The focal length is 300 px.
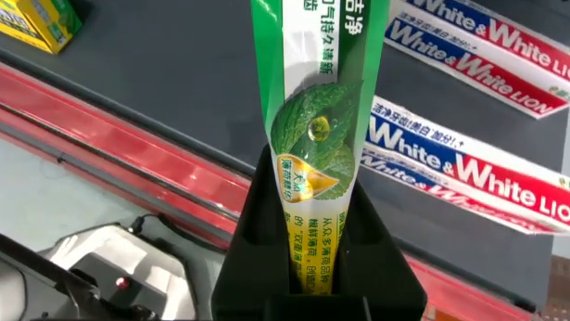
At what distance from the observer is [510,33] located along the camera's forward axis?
0.232m

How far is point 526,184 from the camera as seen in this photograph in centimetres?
19.6

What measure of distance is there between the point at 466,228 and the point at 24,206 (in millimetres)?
1248

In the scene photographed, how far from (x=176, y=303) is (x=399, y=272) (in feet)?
2.911

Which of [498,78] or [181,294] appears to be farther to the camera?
[181,294]

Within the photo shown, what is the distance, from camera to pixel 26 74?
21.1cm

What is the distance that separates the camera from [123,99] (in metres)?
0.224

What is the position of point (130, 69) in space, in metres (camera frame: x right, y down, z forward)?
(-0.119, -0.070, 0.232)

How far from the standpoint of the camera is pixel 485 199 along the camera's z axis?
0.206 metres

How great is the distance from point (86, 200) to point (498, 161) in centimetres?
115.7

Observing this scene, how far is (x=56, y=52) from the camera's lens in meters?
0.221

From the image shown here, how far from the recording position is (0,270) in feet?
1.016

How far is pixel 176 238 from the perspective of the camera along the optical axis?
1.001 metres

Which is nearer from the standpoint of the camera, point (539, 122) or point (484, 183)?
point (484, 183)

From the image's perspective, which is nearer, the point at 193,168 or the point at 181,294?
the point at 193,168

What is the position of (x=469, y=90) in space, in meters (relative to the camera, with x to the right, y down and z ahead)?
(0.164, -0.062, 0.271)

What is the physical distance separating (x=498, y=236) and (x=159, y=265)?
81.8cm

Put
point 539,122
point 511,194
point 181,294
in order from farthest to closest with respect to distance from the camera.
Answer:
1. point 181,294
2. point 539,122
3. point 511,194

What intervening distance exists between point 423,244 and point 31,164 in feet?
4.091

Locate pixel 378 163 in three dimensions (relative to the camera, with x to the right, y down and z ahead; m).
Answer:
(0.069, 0.003, 0.224)

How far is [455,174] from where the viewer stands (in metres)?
0.196

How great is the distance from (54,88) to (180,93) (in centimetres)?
8.5

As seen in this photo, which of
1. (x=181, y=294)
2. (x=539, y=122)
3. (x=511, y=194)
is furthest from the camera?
(x=181, y=294)
